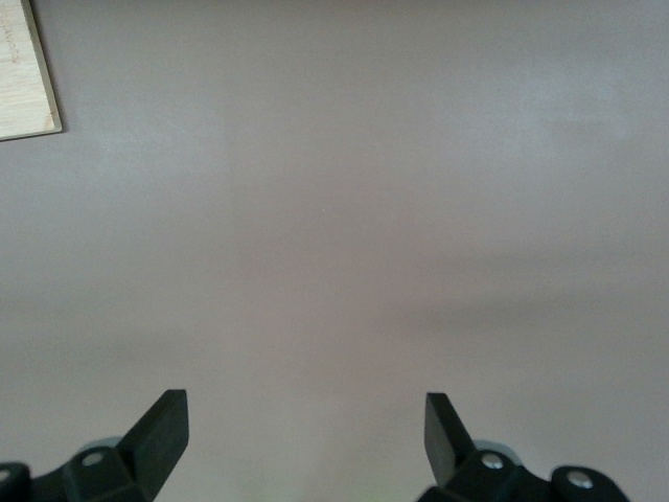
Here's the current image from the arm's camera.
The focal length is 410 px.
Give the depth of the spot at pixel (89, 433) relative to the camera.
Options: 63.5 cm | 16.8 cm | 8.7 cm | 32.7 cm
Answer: 63.5 cm
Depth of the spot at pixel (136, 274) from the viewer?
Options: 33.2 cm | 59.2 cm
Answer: 59.2 cm
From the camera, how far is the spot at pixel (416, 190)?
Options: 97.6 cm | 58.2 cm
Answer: 58.2 cm
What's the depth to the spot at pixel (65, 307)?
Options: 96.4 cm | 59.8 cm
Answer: 59.8 cm
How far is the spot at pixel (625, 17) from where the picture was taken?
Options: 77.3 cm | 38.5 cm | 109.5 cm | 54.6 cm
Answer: 54.6 cm
